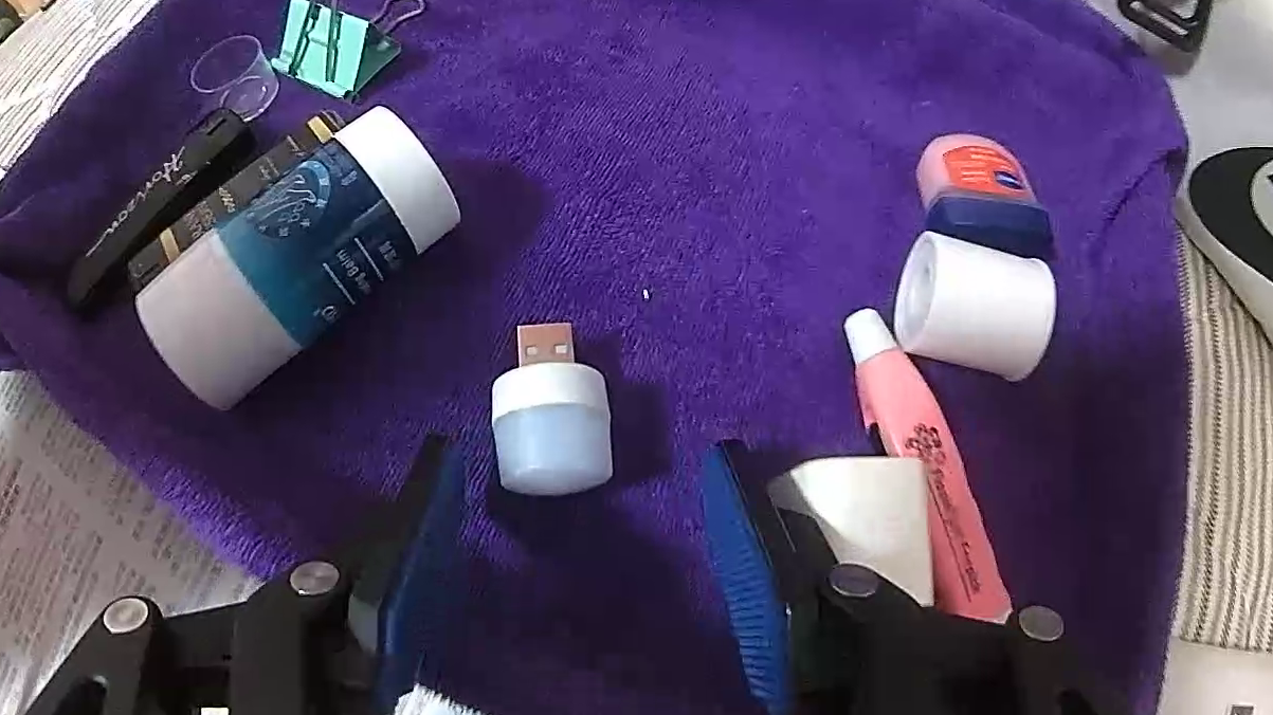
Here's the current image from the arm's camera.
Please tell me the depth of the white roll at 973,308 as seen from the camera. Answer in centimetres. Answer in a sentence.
The distance from the camera to the white roll at 973,308 is 12.0 centimetres.

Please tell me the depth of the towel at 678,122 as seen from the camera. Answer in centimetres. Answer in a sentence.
The distance from the camera to the towel at 678,122 is 17.7 centimetres.

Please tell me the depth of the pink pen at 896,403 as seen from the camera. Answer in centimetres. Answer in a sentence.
The distance from the camera to the pink pen at 896,403 is 12.4 centimetres.

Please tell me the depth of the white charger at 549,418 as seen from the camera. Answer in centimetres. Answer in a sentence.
The distance from the camera to the white charger at 549,418 is 11.7 centimetres.

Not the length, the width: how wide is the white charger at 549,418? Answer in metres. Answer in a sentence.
The true width of the white charger at 549,418 is 0.022 metres.

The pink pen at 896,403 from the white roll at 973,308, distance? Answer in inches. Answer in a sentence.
The pink pen at 896,403 and the white roll at 973,308 are 1.0 inches apart.

